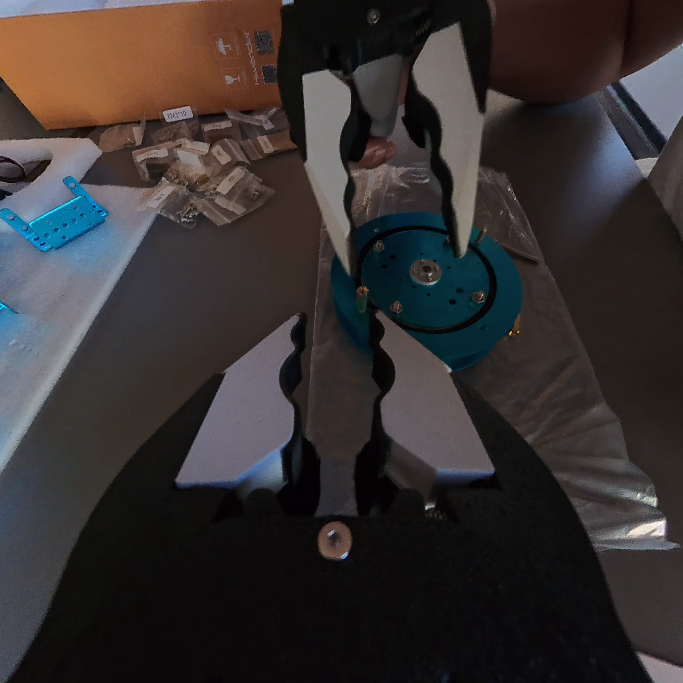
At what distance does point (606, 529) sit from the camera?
0.14 m

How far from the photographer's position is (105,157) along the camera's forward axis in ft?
0.98

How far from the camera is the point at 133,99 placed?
0.31 metres

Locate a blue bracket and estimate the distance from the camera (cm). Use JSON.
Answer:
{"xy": [62, 222], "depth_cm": 22.0}

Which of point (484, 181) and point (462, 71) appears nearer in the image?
point (462, 71)

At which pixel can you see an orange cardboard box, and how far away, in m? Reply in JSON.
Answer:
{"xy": [129, 62], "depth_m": 0.286}

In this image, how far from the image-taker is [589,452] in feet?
0.51

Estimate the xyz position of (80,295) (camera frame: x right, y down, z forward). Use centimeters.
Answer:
(-18.8, -3.3, 20.6)

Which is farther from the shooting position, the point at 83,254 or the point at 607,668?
the point at 83,254

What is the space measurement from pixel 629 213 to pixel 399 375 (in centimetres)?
30.1

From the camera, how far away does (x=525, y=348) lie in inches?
7.34

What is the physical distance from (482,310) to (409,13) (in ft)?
0.49

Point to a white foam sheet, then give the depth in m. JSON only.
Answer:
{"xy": [55, 296], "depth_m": 0.207}

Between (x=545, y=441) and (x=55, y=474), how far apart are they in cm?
26.6

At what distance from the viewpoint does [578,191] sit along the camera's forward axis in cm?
26.2

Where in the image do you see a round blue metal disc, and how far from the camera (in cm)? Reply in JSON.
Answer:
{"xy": [443, 302], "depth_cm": 17.4}

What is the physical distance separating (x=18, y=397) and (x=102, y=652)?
0.21 metres

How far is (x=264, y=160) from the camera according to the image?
11.48 inches

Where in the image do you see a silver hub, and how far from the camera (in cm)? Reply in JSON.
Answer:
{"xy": [425, 272], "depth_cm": 18.1}

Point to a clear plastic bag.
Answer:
[554, 425]

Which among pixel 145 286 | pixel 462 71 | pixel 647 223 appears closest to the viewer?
pixel 462 71

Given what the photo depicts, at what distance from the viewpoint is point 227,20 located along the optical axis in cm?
27.1

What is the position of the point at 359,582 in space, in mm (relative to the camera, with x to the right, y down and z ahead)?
(3, 38, 45)
